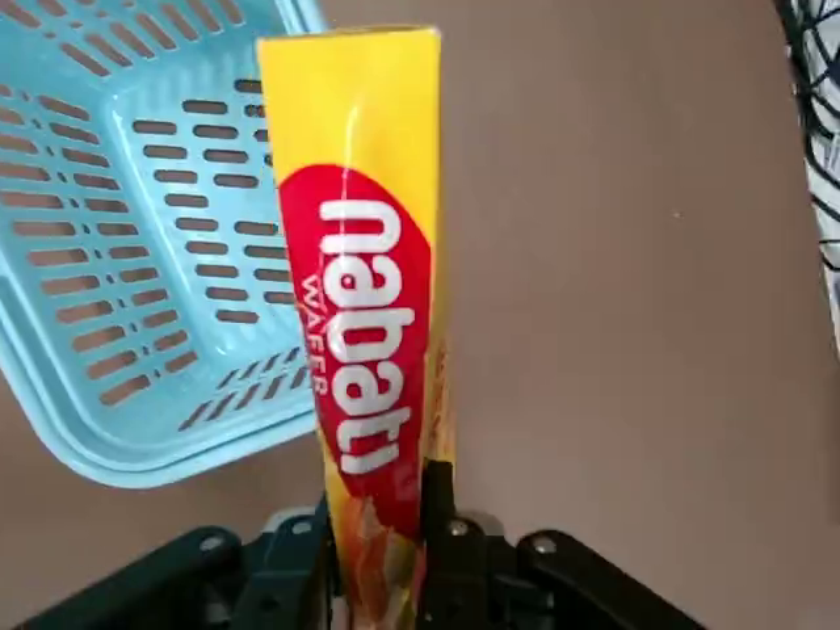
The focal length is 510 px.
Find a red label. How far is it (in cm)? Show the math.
Location: (360, 256)
Edge pixels: (310, 359), (427, 341)
Apparent size = sqrt((427 - 310)^2 + (359 - 341)^2) = 118 px
True size ≈ 2.1 cm
Depth = focal length * true size / apparent size = 510 * 2.1 / 118 = 9.1 cm
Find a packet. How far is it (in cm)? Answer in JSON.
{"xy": [351, 97], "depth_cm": 7.7}
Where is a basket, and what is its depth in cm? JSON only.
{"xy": [152, 357], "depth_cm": 37.9}
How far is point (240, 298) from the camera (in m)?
0.46
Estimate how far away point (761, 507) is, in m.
0.51
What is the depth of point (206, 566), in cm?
9.7
